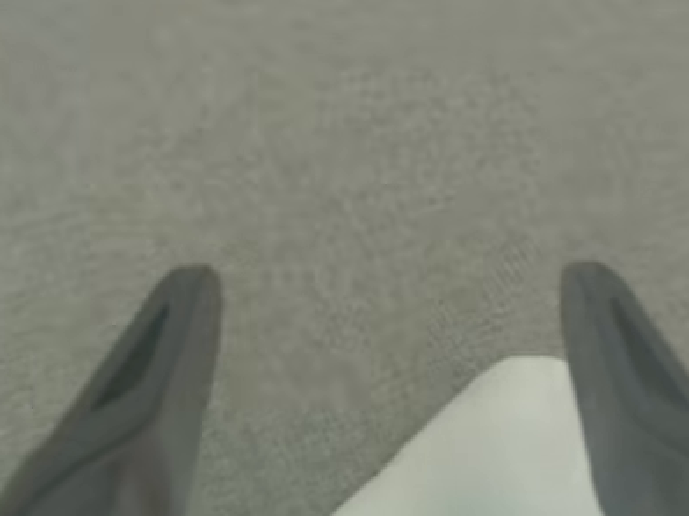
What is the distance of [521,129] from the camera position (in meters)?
0.237

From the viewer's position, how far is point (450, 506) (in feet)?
0.577

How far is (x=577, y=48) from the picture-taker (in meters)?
0.258

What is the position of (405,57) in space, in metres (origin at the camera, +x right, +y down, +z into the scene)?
(0.017, -0.059, 0.251)

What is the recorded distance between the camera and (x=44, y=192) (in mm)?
217

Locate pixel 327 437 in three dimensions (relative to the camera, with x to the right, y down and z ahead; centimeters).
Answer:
(-0.3, 3.7, 18.5)

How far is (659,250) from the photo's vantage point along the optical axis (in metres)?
0.216

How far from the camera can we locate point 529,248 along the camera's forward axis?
8.42 inches

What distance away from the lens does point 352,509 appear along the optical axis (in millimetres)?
176

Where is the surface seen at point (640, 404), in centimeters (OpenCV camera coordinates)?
(2.8, 1.4, 8.0)

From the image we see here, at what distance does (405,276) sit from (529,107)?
70 mm

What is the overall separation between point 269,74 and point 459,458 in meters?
0.122

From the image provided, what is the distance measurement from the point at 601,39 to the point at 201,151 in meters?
0.128

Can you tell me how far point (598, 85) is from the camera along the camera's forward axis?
0.817 ft

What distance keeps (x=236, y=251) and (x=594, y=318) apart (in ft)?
0.425

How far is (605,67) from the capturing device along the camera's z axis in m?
0.254

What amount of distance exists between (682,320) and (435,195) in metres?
0.069
